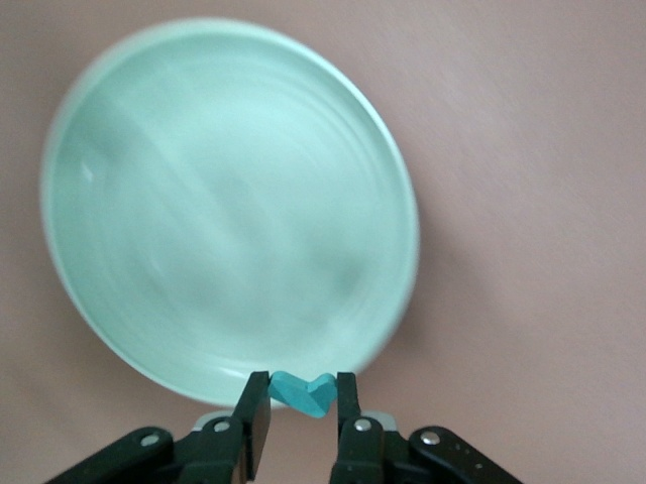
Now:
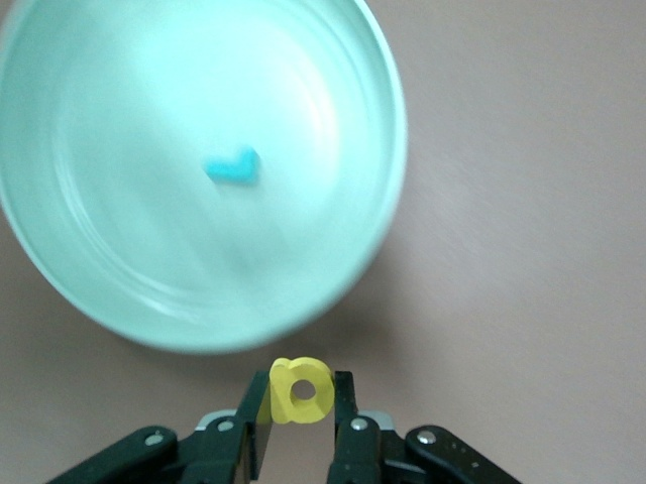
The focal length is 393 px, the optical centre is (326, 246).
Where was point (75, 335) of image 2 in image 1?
[148, 387]
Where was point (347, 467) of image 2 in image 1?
on the gripper
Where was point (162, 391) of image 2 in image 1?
hidden
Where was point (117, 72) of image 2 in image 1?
[135, 165]
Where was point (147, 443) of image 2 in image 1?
on the gripper
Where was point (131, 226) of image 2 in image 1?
[176, 297]
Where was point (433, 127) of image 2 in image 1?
[435, 176]
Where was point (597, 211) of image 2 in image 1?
[604, 234]
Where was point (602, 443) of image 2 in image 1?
[623, 435]
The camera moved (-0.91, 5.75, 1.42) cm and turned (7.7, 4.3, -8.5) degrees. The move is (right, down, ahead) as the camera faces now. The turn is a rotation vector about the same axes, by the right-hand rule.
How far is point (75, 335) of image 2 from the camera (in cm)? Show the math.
In image 1: (148, 387)
Lens distortion: small
Corrected for the turn = (148, 387) rotated by (-7.7, -4.3, 8.5) degrees = (74, 423)
Shift in y = 423 - 335 = 88 px
Pixels from centre = 423 - 246 = 177 px
Depth = (focal length * move down - pixels from centre * move ahead) / shift = (393 * 5.75 - 177 * 1.42) / 88 = (2259.75 - 251.34) / 88 = 2008.41 / 88 = 22.8 cm
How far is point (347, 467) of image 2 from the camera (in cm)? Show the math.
In image 1: it moves with the camera, so can't triangulate
Depth by eye: about 9.1 cm
